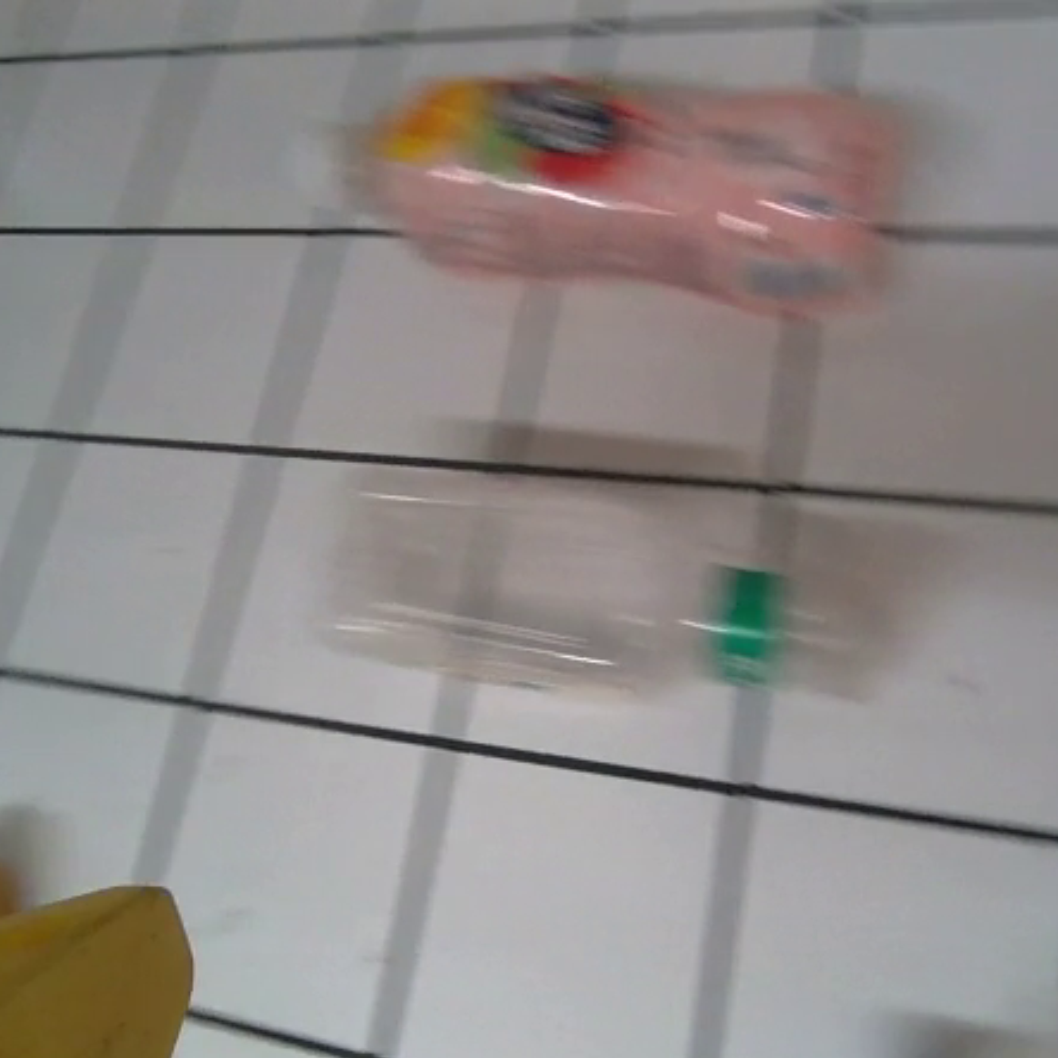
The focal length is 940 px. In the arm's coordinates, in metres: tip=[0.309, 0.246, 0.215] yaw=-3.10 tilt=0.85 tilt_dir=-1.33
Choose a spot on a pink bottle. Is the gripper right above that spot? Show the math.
Pink bottle: at (635, 172)
Where the gripper would land: (792, 931)
Offset right in the image ~ -0.026 m
Offset up in the image ~ 0.225 m
Image right, in the arm's axes = (cos(yaw), sin(yaw)) = (cos(-3.10), sin(-3.10)) = (-0.999, -0.042)
Image up, in the arm's axes = (-sin(yaw), cos(yaw)) = (0.042, -0.999)
Move = offset right * image right + offset up * image up = -0.026 * (-0.999, -0.042) + 0.225 * (0.042, -0.999) = (0.035, -0.224) m
Target = tip + move = (0.309, 0.246) + (0.035, -0.224) = (0.344, 0.022) m
Distance to move = sqrt(0.035**2 + (-0.224)**2) = 0.227 m
Lined up (within 0.02 m)? 0.227 >= 0.02, so no
